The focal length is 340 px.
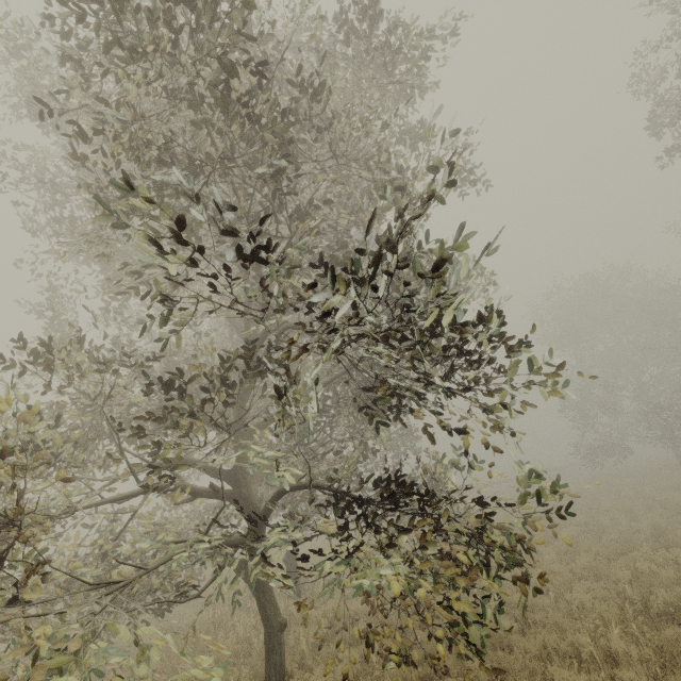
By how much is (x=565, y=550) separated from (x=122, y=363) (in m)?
14.2

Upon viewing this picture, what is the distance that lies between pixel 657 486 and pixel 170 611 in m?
24.9

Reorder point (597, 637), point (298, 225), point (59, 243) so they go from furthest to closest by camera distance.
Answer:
point (597, 637) → point (59, 243) → point (298, 225)

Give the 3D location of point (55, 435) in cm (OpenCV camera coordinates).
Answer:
(-295, 99, 353)

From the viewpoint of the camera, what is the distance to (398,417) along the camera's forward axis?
15.4ft

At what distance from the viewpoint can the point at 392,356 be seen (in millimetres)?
3537

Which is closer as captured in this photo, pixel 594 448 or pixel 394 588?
pixel 394 588

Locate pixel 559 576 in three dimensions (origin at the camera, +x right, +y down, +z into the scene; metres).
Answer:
(5.62, 6.06, 8.76)

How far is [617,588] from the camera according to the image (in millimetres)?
7980

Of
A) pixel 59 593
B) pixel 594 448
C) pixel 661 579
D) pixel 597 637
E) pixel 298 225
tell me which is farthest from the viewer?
pixel 594 448

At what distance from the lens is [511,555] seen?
424 cm

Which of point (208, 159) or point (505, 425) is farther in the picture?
point (208, 159)

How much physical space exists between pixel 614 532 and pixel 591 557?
4162mm

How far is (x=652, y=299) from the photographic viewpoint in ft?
81.7

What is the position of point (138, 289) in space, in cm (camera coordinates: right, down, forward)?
(-302, -76, 510)

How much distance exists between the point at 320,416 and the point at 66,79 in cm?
750

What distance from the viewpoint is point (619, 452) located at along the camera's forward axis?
1024 inches

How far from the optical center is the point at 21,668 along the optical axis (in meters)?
3.40

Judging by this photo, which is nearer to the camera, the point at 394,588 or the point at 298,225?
the point at 298,225

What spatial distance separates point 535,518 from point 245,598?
38.6 ft

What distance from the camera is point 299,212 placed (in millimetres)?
5395

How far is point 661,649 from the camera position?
5.24 metres
